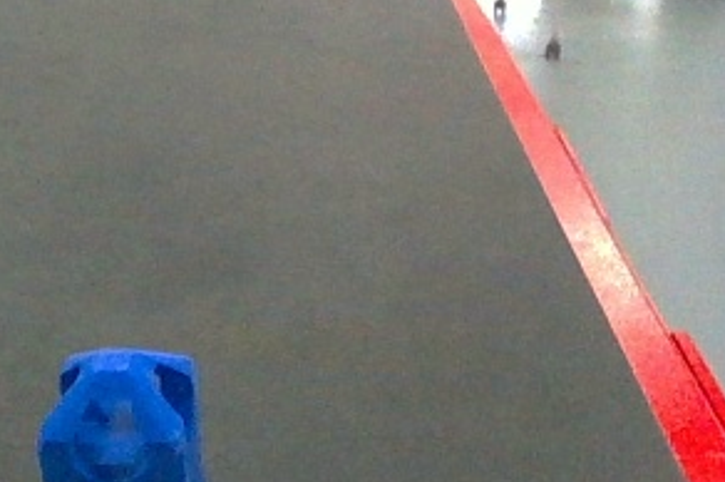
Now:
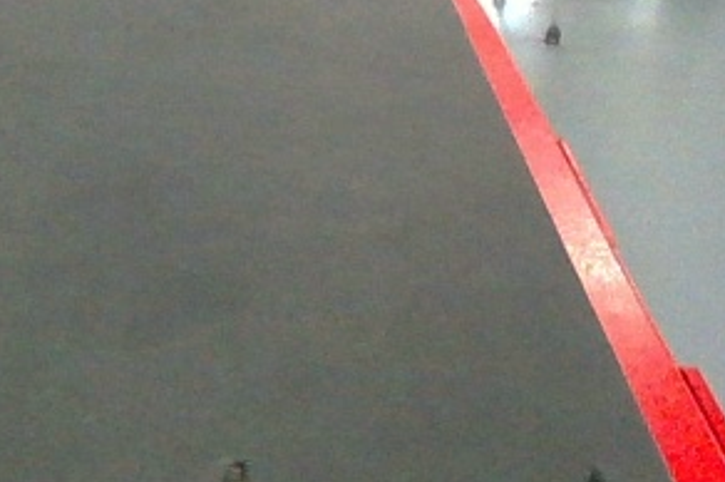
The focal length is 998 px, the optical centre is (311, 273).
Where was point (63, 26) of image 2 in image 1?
[73, 24]
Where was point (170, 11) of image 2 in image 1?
[177, 10]
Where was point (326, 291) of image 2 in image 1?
[331, 264]
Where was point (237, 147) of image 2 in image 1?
[243, 135]
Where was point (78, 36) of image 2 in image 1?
[87, 33]
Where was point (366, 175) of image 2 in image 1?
[369, 159]
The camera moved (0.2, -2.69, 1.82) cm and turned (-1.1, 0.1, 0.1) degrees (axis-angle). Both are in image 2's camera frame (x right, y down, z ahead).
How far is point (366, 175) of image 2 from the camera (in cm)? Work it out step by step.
Match in image 1: (369, 159)
Lens distortion: small
Corrected for the turn = (369, 159) rotated by (1.1, -0.1, -0.1) degrees = (367, 139)
Parallax in y = 139 - 175 = -36 px
Pixels from centre = 139 - 273 = -134 px
Depth = (focal length · move down - pixels from centre · move ahead) / parallax = (998 · (-2.69) - (-134) · 1.82) / (-36) = (-2684.62 - (-243.88)) / (-36) = -2440.74 / (-36) = 67.8 cm
